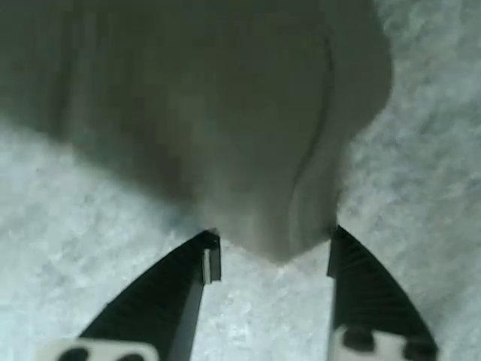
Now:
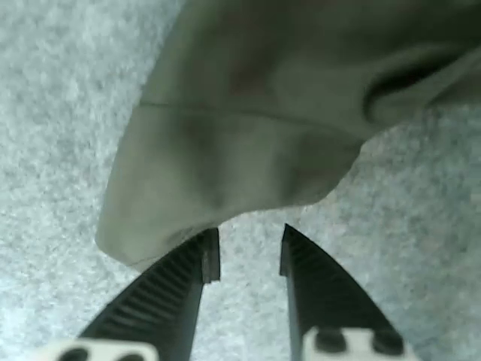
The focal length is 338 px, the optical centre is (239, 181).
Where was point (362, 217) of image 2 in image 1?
[416, 183]
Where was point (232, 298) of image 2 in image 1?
[239, 287]
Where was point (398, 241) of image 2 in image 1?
[446, 208]
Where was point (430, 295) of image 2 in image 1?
[457, 260]
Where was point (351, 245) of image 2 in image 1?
[393, 216]
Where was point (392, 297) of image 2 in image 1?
[419, 265]
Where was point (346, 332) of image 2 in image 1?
on the gripper
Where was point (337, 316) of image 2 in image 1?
on the gripper
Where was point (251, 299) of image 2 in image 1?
[262, 285]
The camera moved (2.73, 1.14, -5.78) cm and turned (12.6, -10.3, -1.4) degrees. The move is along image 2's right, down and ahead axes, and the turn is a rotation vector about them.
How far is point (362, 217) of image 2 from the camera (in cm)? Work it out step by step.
Match in image 1: (416, 183)
Lens distortion: small
With the camera's turn undone = (416, 183) rotated by (-12.6, 10.3, 1.4) degrees = (509, 270)
Disparity in x = 509 - 362 = 147 px
Pixels from centre = 509 - 239 = 270 px
Depth = (focal length * move right - pixels from centre * move ahead) / disparity = (338 * 2.73 - 270 * (-5.78)) / 147 = (922.74 - (-1560.6)) / 147 = 2483.34 / 147 = 16.9 cm
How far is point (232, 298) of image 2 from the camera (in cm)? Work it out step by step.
Match in image 1: (239, 287)
Lens distortion: small
With the camera's turn undone = (239, 287) rotated by (-12.6, 10.3, 1.4) degrees = (300, 380)
Disparity in y = 380 - 298 = 82 px
Pixels from centre = 380 - 181 = 199 px
Depth = (focal length * move down - pixels from centre * move ahead) / disparity = (338 * 1.14 - 199 * (-5.78)) / 82 = (385.32 - (-1150.22)) / 82 = 1535.54 / 82 = 18.7 cm
